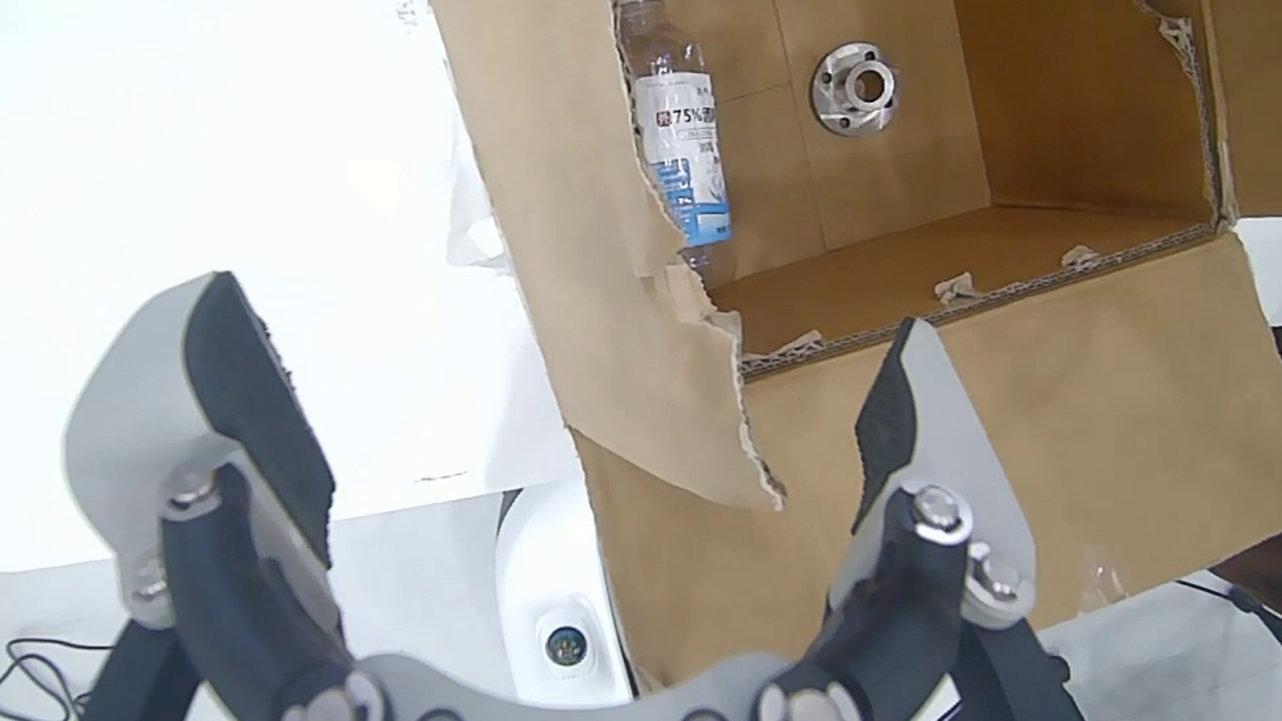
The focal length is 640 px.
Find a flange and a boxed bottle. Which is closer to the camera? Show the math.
Flange: pixel (858, 91), depth ~ 38.9 cm
Boxed bottle: pixel (678, 119), depth ~ 33.3 cm
Comparison: 33.3 < 38.9
Closer: boxed bottle
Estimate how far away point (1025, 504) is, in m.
0.238
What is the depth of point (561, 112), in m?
0.168
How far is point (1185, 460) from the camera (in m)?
0.237
